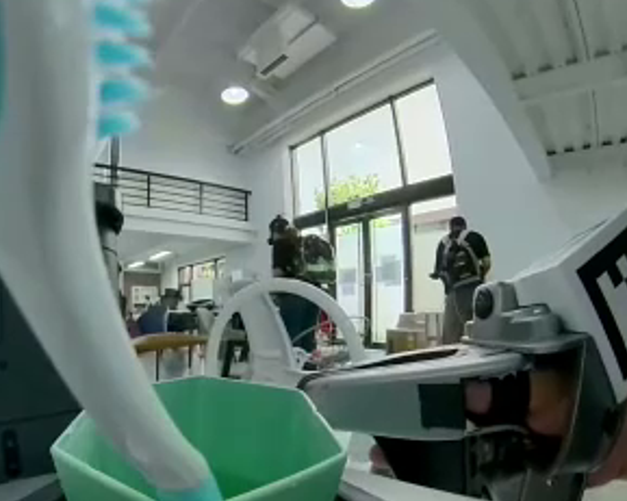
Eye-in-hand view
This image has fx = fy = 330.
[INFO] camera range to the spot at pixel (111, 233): 0.59 m.
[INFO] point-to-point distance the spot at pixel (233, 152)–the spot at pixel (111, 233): 7.00 m.
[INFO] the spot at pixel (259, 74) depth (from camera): 5.56 m.
